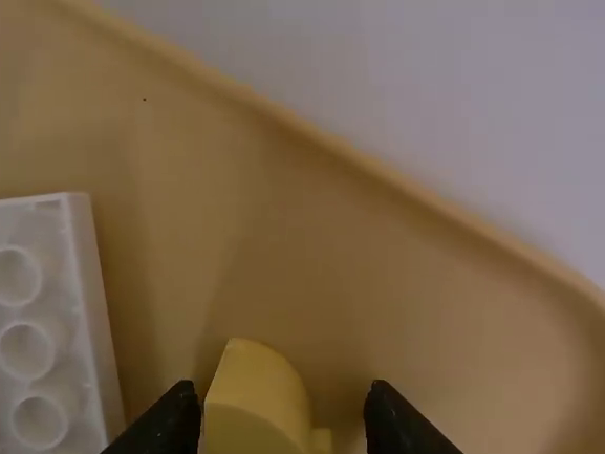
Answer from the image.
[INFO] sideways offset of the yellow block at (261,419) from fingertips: left 0.003 meters
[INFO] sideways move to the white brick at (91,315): left 0.039 meters
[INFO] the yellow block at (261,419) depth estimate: 0.071 meters
